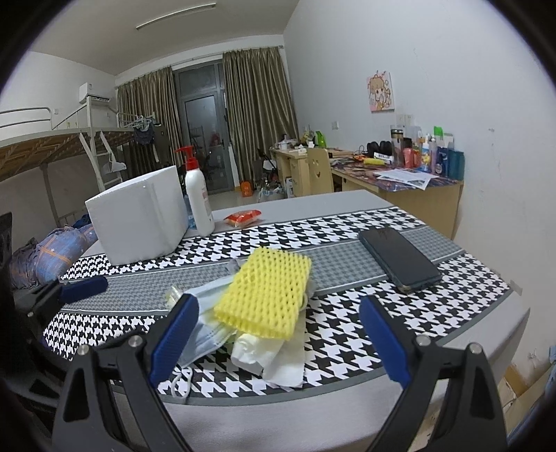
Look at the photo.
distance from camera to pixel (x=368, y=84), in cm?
124.0 cm
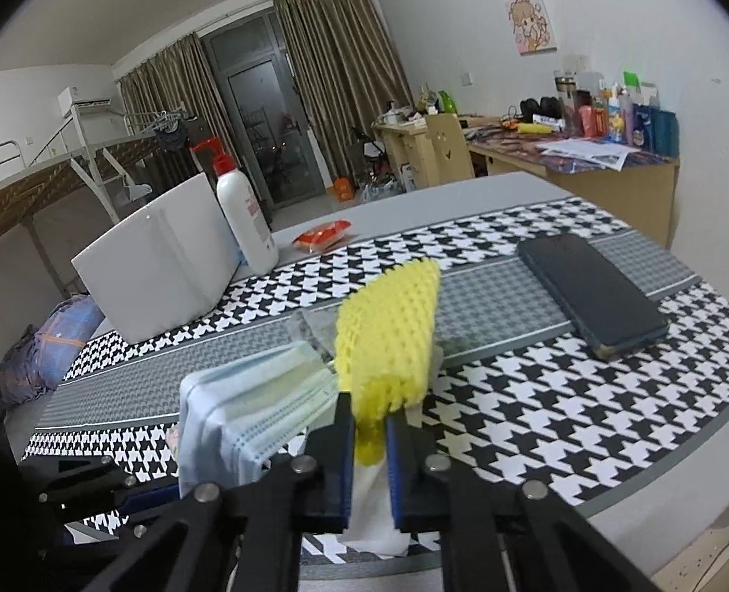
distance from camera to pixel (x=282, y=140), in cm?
353.4 cm
